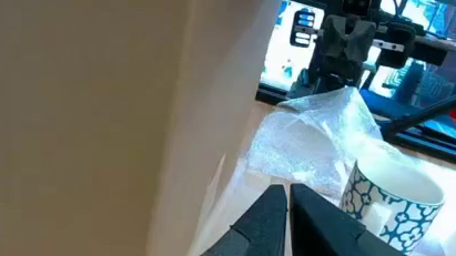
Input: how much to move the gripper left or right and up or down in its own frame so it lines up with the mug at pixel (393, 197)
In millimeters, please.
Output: 105 right, 93 down
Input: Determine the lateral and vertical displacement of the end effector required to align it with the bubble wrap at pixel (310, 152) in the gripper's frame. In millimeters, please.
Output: 69 right, 142 down
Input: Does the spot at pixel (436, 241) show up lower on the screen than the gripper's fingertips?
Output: yes
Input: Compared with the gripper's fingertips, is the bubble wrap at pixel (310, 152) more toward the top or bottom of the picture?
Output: top
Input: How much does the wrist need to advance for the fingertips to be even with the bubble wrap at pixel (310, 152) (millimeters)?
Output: 391
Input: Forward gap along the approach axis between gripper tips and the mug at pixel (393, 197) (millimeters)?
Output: 169
